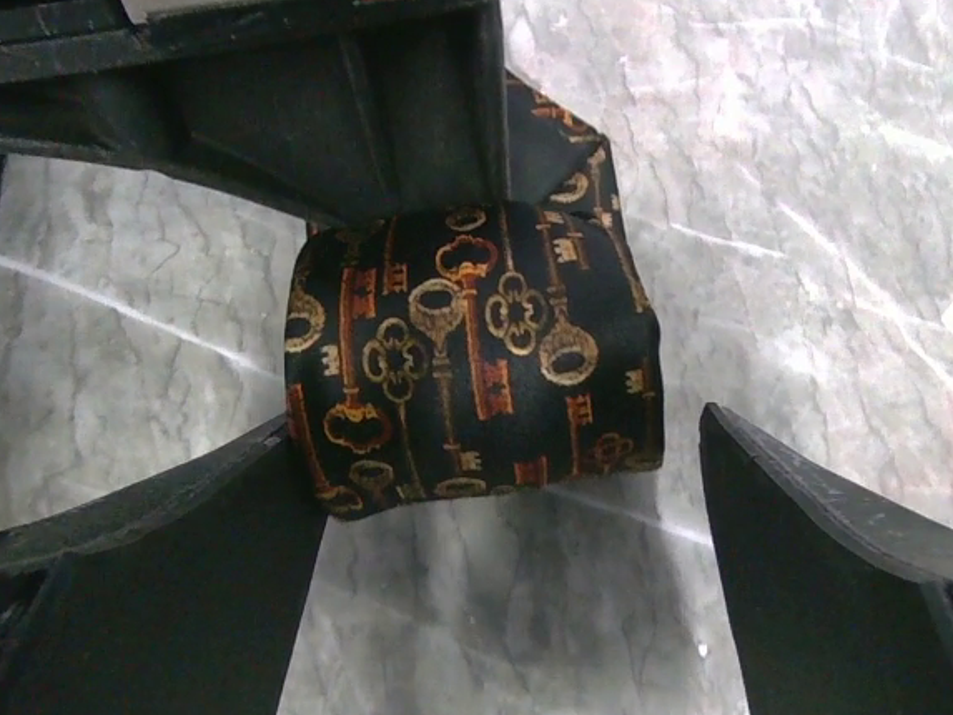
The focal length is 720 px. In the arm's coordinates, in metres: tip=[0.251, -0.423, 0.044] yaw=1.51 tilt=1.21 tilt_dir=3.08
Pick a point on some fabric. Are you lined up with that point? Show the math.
Fabric: pixel (474, 384)
Spot straight below the gripper: (519, 419)
Error right in the picture ≈ -0.006 m
Error up in the picture ≈ 0.000 m
Picture right, in the arm's axes = (cos(yaw), sin(yaw)) = (cos(1.51), sin(1.51)) = (0.061, 0.998)
Picture up, in the arm's axes = (-sin(yaw), cos(yaw)) = (-0.998, 0.061)
Move = error right × picture right + error up × picture up = -0.006 × (0.061, 0.998) + 0.000 × (-0.998, 0.061) = (0.000, -0.006) m
New position = tip + move = (0.251, -0.423) + (0.000, -0.006) = (0.251, -0.429) m
Distance to move = √(0.000² + (-0.006)²) = 0.006 m
Lined up (within 0.02 m)? 0.006 < 0.02, so yes
